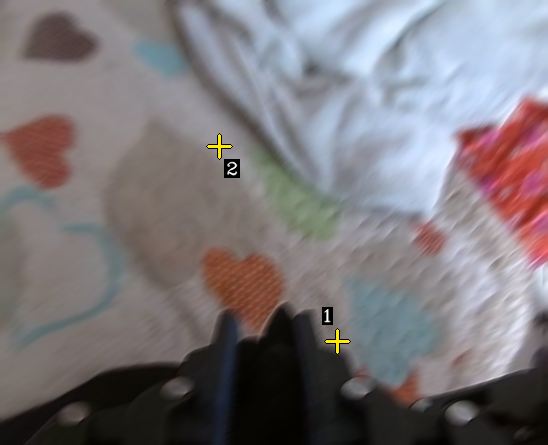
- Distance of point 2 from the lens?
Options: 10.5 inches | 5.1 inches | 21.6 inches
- 10.5 inches
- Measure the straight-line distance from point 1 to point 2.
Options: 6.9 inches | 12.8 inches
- 6.9 inches
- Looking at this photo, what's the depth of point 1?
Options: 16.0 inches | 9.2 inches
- 9.2 inches
